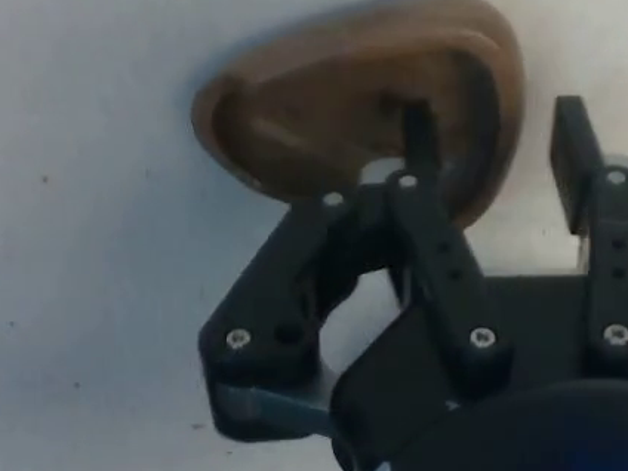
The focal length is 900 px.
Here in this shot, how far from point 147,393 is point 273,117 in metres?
0.148

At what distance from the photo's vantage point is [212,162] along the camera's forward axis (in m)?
0.295

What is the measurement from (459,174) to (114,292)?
0.433ft

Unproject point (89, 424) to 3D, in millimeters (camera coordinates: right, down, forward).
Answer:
(-92, 78, 376)

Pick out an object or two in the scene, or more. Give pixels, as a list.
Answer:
- brown cup (359, 102)

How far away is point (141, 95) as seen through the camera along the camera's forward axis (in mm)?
280

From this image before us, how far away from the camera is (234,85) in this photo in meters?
0.255

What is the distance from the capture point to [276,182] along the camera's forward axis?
28.5cm

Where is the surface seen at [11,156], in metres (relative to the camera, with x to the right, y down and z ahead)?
(-0.095, -0.025, 0.294)

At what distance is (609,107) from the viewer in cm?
28.1

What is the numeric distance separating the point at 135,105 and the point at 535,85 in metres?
0.123

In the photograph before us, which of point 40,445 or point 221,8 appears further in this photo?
point 40,445

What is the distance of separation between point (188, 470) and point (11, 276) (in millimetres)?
124

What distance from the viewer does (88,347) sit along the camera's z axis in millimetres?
348

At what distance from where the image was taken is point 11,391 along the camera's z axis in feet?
1.193

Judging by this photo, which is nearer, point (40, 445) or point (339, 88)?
point (339, 88)

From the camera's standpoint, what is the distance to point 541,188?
301 millimetres

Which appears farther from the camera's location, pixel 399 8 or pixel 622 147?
pixel 622 147
